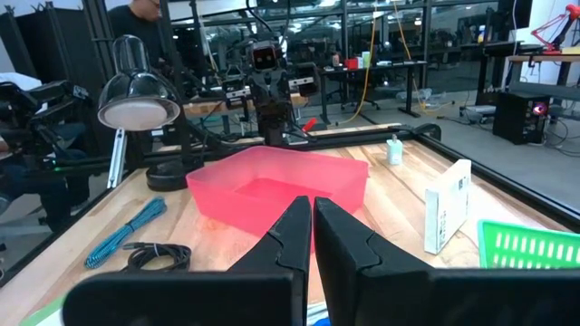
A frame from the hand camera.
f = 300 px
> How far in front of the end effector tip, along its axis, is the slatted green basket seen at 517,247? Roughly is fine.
Around 0.15 metres forward.
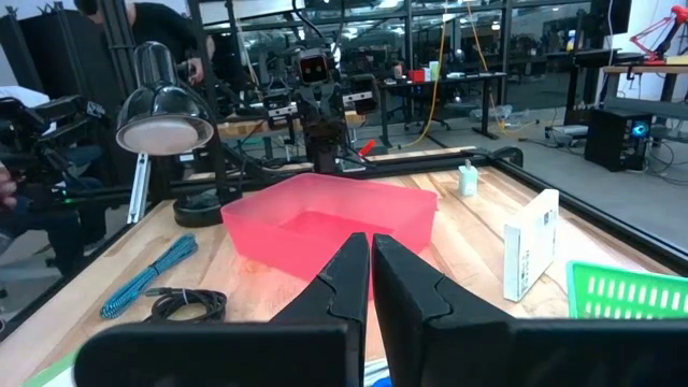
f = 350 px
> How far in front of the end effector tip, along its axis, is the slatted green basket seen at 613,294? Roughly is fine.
Around 0.15 metres forward.
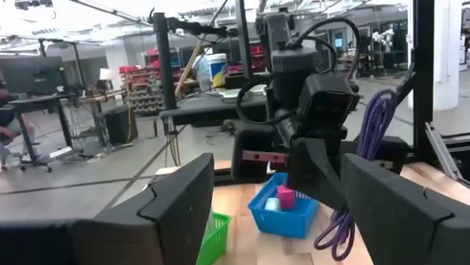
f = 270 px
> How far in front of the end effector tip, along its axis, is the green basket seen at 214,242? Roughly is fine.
Around 0.24 metres forward.
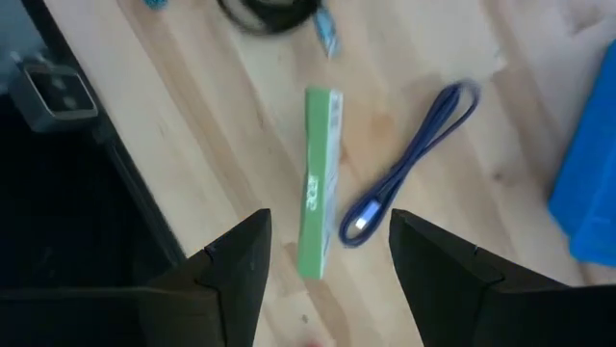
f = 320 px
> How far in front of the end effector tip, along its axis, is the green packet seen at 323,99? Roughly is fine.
Around 0.08 metres forward.
